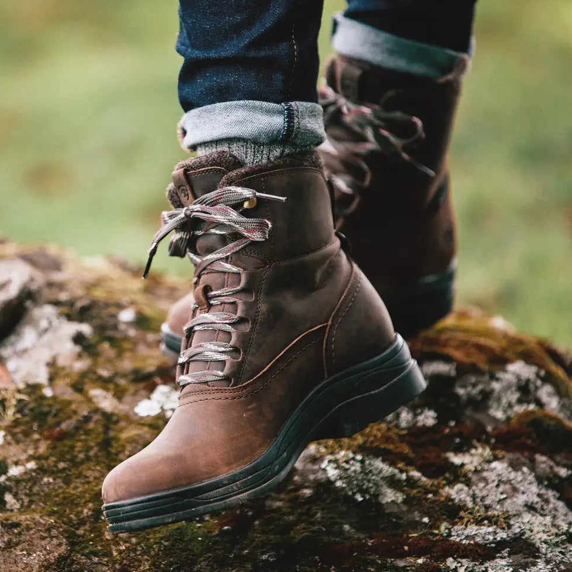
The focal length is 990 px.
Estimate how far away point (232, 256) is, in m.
0.714
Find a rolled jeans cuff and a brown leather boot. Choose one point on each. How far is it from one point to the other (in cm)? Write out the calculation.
Rolled jeans cuff: at (254, 123), depth: about 68.9 cm
Brown leather boot: at (261, 342), depth: about 71.4 cm
Difference across the image: about 15.4 cm
Depth difference = 71.4 - 68.9 = 2.5 cm
Straight-line distance = sqrt(difference across the image^2 + depth difference^2) = sqrt(15.4^2 + 2.5^2) = 15.6 cm
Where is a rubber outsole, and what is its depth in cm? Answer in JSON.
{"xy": [298, 431], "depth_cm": 72.0}
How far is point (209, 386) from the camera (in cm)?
70.5
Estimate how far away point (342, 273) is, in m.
0.761
